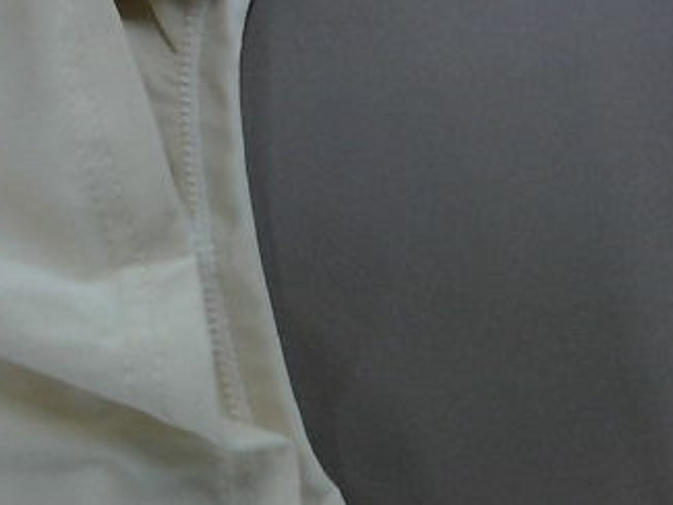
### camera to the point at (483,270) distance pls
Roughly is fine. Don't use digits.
ten inches

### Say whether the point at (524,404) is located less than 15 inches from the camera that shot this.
yes

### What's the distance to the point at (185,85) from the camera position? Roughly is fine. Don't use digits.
ten inches

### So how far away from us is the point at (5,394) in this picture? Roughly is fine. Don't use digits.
nine inches

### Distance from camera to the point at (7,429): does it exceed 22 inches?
no

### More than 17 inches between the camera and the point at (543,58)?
no

